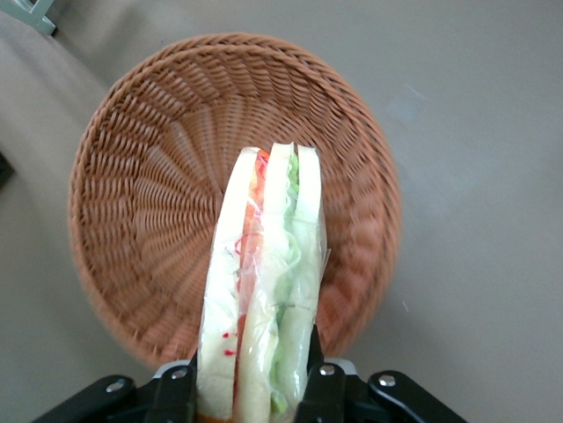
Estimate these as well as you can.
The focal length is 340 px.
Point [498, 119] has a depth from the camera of 284 mm.
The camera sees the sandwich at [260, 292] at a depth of 141 mm.
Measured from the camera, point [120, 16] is 359 mm away.
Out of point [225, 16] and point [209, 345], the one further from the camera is point [225, 16].
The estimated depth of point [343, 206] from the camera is 293 mm.
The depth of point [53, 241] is 385 mm.
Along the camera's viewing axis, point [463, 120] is 290 mm out.
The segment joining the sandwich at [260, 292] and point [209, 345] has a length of 29 mm.
